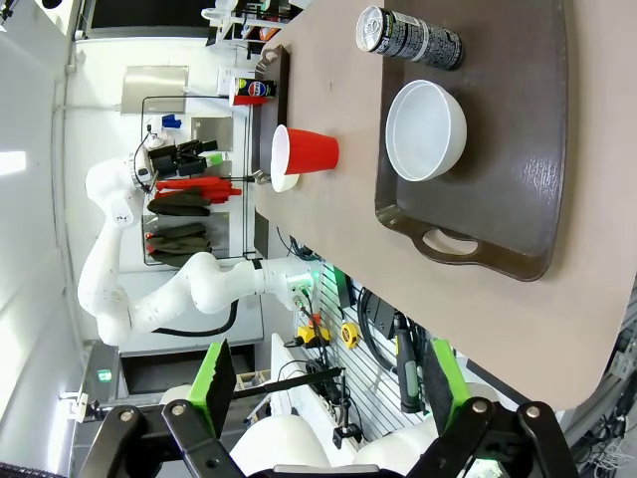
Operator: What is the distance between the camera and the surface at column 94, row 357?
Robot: Maybe 403.8 cm.
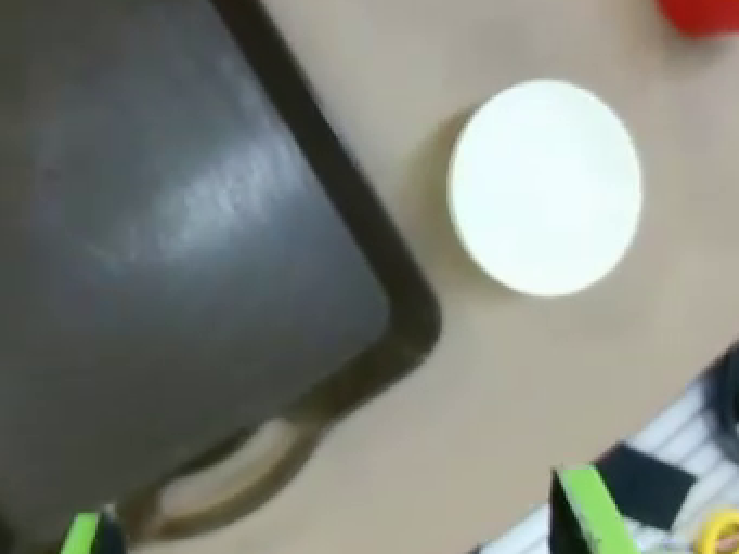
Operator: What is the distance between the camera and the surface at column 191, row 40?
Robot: Maybe 39.7 cm.
